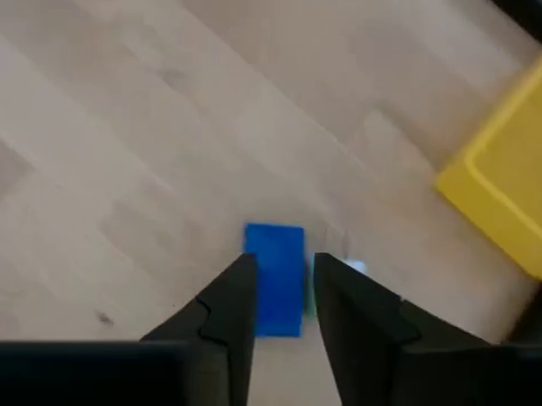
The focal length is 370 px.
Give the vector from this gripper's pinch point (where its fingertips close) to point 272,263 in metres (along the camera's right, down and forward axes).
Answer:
(-0.003, 0.016, 0.104)

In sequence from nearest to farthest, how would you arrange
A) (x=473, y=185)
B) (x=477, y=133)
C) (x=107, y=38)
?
(x=473, y=185) → (x=107, y=38) → (x=477, y=133)

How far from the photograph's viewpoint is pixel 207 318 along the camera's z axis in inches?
2.57

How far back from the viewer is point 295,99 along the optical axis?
247 millimetres

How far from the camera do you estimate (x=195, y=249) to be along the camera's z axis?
0.731 feet

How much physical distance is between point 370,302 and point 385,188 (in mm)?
185

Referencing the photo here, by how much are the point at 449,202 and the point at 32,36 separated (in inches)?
11.64

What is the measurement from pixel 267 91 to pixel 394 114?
0.089m

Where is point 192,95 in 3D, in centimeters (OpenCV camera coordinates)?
(-5.2, -7.1, 23.8)

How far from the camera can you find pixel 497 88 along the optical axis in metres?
0.269

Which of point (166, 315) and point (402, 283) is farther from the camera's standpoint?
point (402, 283)

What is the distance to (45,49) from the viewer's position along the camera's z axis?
228 mm

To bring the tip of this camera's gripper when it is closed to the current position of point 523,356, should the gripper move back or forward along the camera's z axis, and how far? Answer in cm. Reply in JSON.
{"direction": "back", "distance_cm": 7.4}

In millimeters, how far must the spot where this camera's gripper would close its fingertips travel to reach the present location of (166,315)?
133

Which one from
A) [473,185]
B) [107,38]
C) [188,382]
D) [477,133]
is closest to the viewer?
[188,382]

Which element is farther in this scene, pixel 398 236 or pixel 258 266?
pixel 398 236

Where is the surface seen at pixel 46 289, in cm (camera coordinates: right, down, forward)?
(-13.2, 5.1, 20.7)

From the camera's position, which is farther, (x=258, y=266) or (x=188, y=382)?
(x=258, y=266)

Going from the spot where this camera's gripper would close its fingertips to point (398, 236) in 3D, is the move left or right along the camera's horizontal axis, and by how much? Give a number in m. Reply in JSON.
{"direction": "right", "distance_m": 0.078}

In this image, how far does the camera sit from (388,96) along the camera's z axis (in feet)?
0.844

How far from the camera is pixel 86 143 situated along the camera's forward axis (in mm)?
223

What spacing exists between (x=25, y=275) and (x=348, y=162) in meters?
0.211

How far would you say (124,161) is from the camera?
0.225m

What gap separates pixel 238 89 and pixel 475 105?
6.56 inches

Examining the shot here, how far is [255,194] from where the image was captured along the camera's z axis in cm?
23.3

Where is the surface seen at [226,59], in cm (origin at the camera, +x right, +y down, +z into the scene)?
(-3.0, -9.7, 24.5)

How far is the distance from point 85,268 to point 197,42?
0.535 feet
